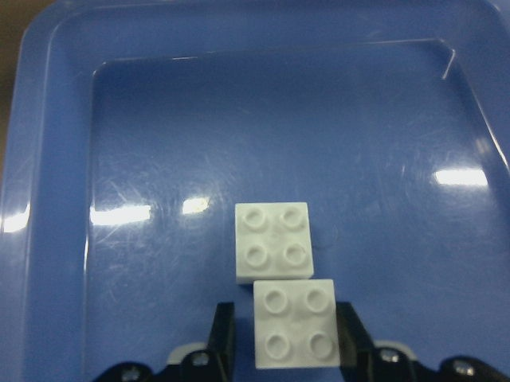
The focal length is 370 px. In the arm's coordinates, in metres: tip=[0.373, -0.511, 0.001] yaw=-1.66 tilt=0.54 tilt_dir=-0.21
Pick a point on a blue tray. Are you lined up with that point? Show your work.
Blue tray: pixel (362, 111)
Going straight down, the gripper lands at: (284, 326)
Gap right in the picture ≈ 0.048 m
Gap up in the picture ≈ 0.114 m
Picture right, in the arm's axes = (cos(yaw), sin(yaw)) = (cos(-1.66), sin(-1.66)) = (-0.089, -0.996)
Picture up, in the arm's axes = (-sin(yaw), cos(yaw)) = (0.996, -0.089)
Move = gap right * picture right + gap up * picture up = 0.048 * (-0.089, -0.996) + 0.114 * (0.996, -0.089) = (0.109, -0.058) m
New position = tip + move = (0.373, -0.511) + (0.109, -0.058) = (0.482, -0.569) m
Distance to move = sqrt(0.109^2 + (-0.058)^2) = 0.123 m
Lined up (within 0.02 m)? 0.123 >= 0.02, so no
